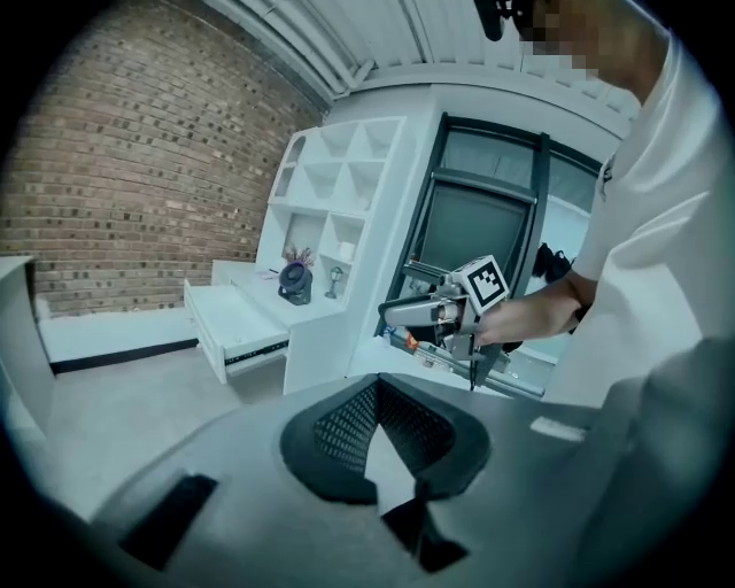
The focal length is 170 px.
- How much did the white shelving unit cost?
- I can't tell its price from the photo.
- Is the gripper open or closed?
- The black fingers in the foreground look closed, with their tips meeting.
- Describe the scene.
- A person in a white top stands on the right, with a hand at a device carrying a black-and-white square marker. Behind is a white shelving unit and a desk with an open drawer, with a dark round object on the desktop. A brick wall is on the left and a dark-framed window or door is near the person.
- How far is the point at <378, 170> from me, looking through this camera?
- ~923 millimeters
- How far off is the point at <272, 267> from the spot @ <237, 323>?
- ~832 millimeters
- distance from camera to the spot @ <237, 323>?
- ~653 millimeters
